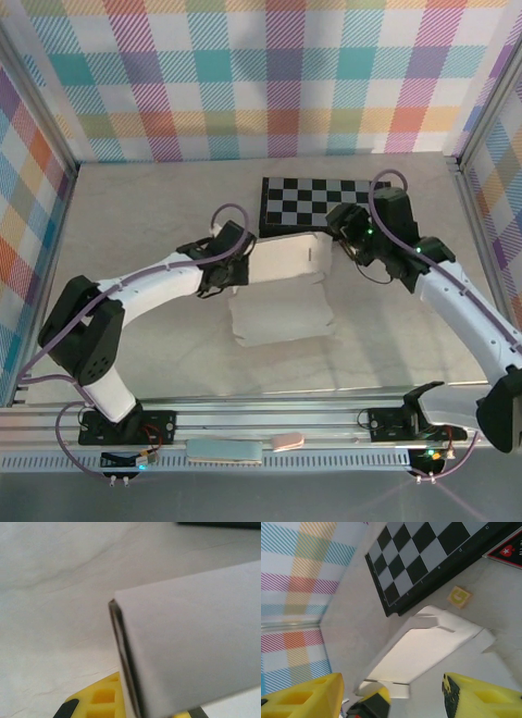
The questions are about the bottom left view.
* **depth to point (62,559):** 0.162 meters
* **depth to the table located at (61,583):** 0.160 meters
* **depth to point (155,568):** 0.168 meters
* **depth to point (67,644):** 0.157 meters
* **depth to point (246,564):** 0.174 meters
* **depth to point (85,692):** 0.068 meters
